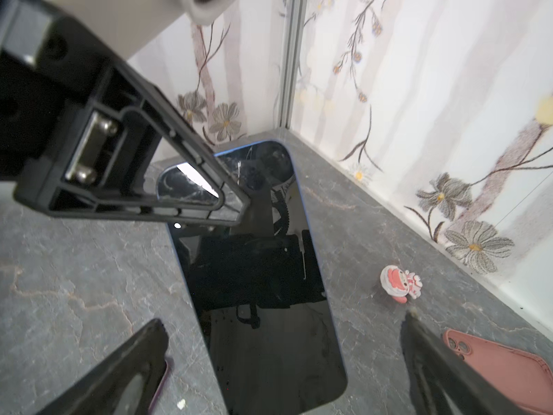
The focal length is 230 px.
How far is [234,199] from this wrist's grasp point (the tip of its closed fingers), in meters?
0.06

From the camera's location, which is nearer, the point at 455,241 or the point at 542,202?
the point at 542,202

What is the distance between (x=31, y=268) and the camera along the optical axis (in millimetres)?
382

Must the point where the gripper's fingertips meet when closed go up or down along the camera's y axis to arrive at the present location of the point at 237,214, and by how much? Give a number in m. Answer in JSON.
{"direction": "up", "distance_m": 0.044}

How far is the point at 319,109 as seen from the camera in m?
0.66

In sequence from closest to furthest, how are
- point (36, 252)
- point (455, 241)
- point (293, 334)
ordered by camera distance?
point (293, 334), point (36, 252), point (455, 241)

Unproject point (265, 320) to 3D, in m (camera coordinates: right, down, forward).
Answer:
(-0.006, 0.058, 0.131)

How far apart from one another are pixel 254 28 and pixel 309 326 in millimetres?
652

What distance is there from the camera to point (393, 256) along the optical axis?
1.500 ft

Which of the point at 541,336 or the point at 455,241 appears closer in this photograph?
the point at 541,336

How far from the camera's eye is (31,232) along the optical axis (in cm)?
42.4

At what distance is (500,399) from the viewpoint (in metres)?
0.07

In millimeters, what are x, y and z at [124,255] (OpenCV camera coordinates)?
(-258, 76, 409)

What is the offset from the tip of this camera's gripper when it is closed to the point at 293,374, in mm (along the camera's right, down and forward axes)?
(9, 40, 38)

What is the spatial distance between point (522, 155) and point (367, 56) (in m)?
0.34

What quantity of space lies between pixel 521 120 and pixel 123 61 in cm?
52.1

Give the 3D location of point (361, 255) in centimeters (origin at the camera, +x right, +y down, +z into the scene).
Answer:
(16.5, 8.6, 45.4)

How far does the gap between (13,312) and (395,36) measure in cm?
76.0

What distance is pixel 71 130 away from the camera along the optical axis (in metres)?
0.09

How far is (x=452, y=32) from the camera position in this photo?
0.38 meters

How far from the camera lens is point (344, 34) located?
529mm

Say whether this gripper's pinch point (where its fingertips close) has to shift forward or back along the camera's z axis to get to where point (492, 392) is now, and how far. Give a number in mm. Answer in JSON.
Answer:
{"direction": "back", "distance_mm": 29}

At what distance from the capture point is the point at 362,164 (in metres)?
0.61

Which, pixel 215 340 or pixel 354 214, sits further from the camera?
pixel 354 214

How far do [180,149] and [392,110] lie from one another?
1.739 ft

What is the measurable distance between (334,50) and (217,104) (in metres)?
0.33

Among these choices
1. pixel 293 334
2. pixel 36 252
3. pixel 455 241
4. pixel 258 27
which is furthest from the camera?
pixel 258 27
